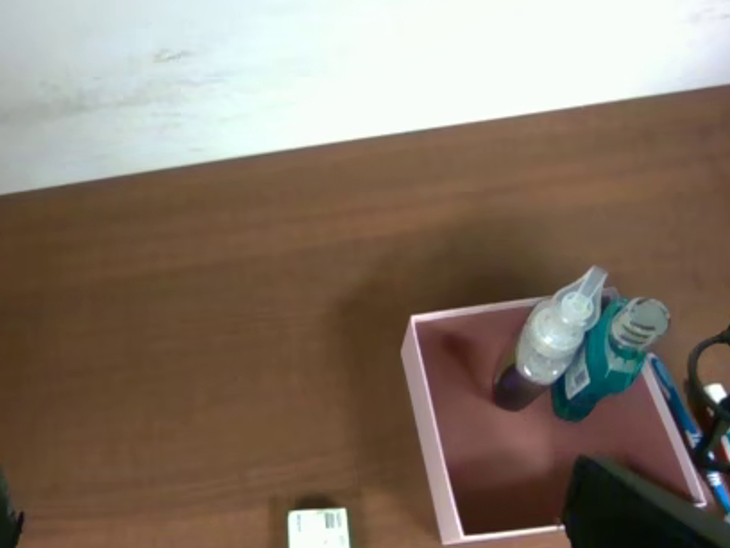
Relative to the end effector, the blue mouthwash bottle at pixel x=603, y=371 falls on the right.
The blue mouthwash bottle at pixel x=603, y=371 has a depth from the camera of forty-six centimetres.
